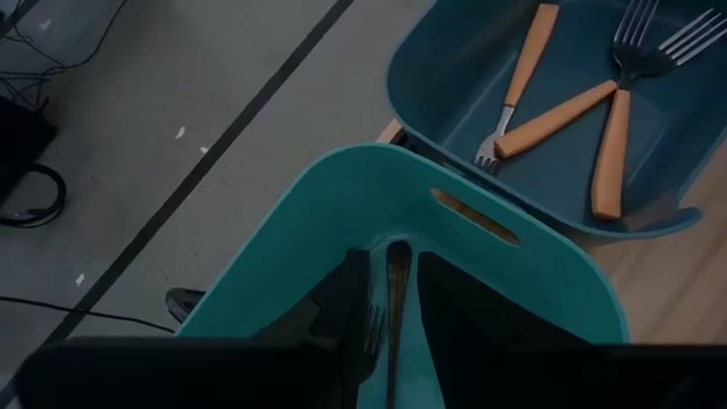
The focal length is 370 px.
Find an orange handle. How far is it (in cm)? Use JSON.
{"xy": [539, 128], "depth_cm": 30.3}
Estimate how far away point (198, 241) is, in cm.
138.2
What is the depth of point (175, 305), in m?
0.299
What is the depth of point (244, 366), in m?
0.034
